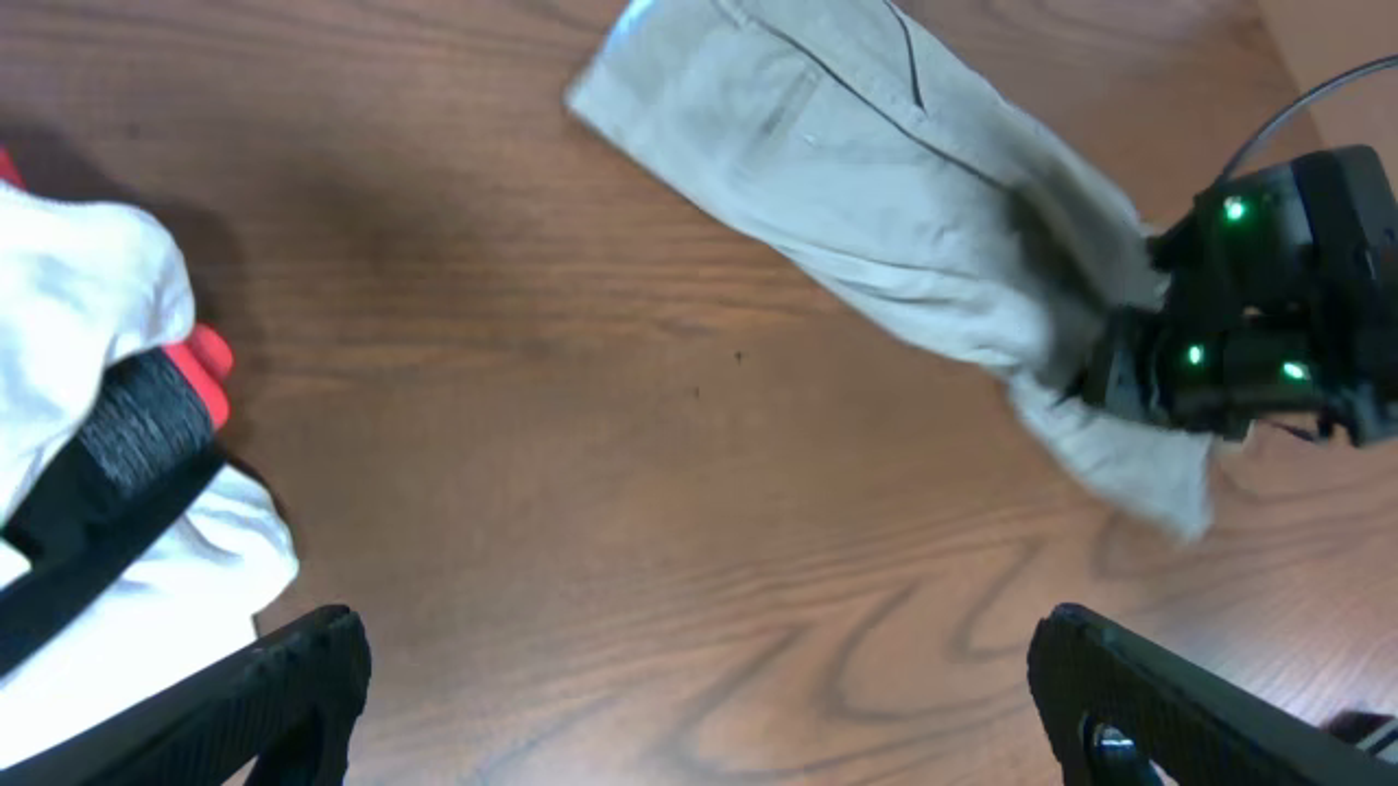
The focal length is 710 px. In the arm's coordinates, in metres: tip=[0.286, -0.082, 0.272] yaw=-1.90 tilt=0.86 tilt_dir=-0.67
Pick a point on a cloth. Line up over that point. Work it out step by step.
Cloth: at (798, 108)
Where the gripper would land: (487, 639)
Gap right in the image ≈ 0.160 m
Gap up in the image ≈ 0.341 m
Image right, in the arm's axes = (cos(yaw), sin(yaw)) = (cos(-1.90), sin(-1.90)) = (-0.323, -0.946)
Image up, in the arm's axes = (-sin(yaw), cos(yaw)) = (0.946, -0.323)
Move = gap right × image right + gap up × image up = 0.160 × (-0.323, -0.946) + 0.341 × (0.946, -0.323) = (0.271, -0.262) m
Target = tip + move = (0.286, -0.082) + (0.271, -0.262) = (0.557, -0.344) m
Distance to move = √(0.271² + (-0.262)²) = 0.377 m
Lined up to begin with (within 0.02 m)? 0.377 ≥ 0.02, so no
